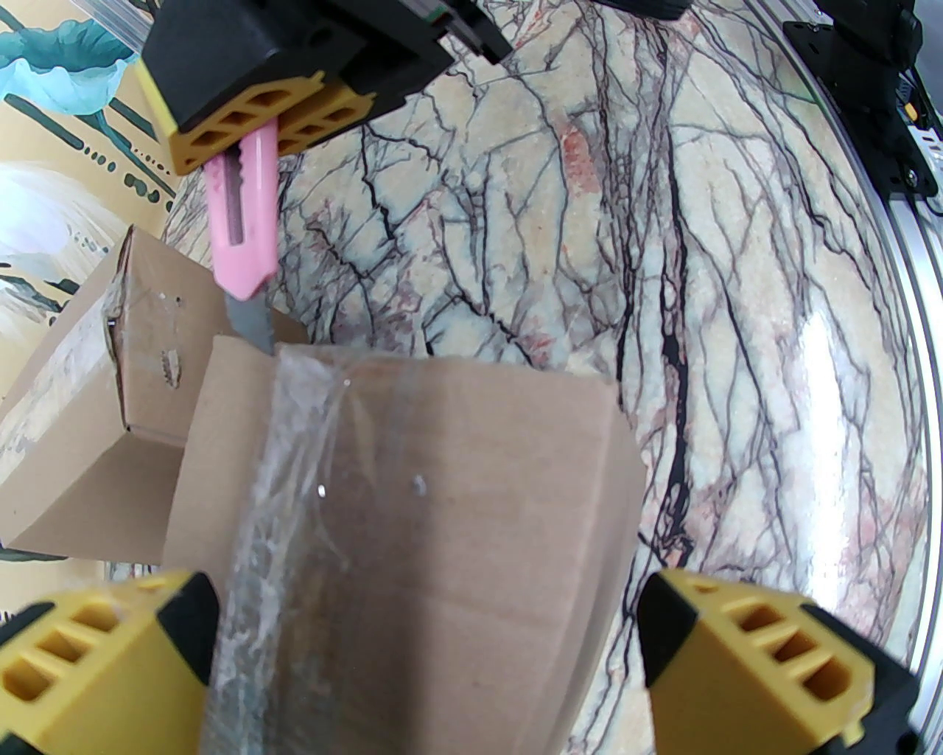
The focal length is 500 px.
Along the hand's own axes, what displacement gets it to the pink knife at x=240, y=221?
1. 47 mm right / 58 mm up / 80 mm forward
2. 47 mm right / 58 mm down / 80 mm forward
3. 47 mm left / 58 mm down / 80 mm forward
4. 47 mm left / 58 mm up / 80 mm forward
4.
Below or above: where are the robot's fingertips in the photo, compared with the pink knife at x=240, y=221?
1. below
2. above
1.
